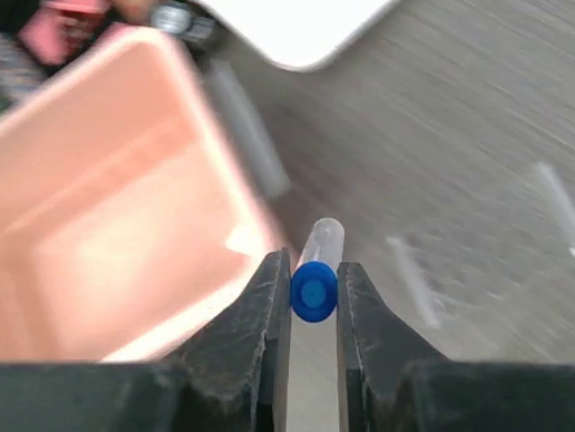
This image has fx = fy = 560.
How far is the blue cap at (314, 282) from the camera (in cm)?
12.9
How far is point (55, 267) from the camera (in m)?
0.546
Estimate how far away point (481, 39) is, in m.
0.483
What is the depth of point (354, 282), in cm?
12.2
